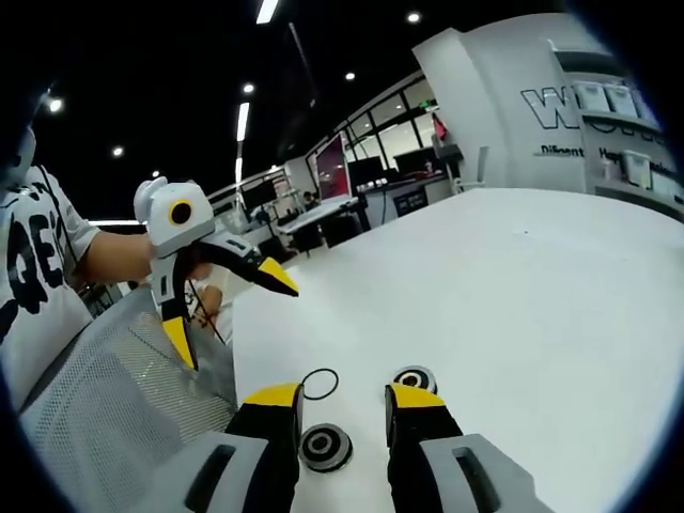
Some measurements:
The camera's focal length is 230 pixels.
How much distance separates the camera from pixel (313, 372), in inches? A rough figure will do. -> 9
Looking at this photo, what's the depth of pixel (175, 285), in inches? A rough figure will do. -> 7
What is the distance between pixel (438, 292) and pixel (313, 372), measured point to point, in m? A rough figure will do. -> 0.20
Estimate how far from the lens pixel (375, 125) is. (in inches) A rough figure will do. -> 137
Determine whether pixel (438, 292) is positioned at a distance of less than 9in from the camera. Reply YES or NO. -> NO.
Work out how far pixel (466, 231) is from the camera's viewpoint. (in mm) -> 477
